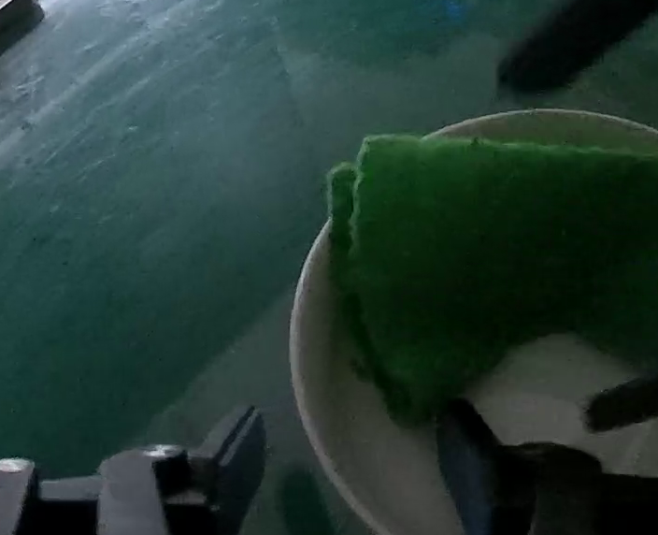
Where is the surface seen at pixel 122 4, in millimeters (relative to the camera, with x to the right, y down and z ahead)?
(-100, -126, 307)

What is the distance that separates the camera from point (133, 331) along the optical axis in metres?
0.210

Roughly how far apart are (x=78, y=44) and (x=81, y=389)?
174 millimetres

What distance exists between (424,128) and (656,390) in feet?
0.429

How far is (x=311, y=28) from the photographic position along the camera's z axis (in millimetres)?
270

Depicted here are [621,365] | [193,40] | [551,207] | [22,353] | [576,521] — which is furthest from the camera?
[193,40]

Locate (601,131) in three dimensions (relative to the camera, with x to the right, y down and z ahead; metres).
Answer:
(0.070, -0.035, 0.166)

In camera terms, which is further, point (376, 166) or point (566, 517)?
point (376, 166)

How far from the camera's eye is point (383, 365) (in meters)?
0.159

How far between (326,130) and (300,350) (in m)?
0.110

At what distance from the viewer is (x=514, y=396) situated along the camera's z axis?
6.46 inches

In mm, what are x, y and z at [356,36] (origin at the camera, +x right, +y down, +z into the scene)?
(10, -91, 263)

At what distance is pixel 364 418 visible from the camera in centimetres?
15.6

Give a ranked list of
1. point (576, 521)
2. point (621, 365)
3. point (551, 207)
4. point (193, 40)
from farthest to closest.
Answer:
point (193, 40), point (621, 365), point (551, 207), point (576, 521)

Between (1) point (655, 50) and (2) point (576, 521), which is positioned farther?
(1) point (655, 50)

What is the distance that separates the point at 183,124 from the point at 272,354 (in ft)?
0.338

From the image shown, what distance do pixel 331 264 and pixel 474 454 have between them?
0.064 metres

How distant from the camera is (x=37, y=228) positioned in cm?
24.0

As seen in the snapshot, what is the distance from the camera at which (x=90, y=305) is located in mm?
218

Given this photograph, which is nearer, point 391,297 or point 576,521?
point 576,521

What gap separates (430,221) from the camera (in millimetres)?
144

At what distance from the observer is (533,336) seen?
16.2 cm

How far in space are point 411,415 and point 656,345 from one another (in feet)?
0.199
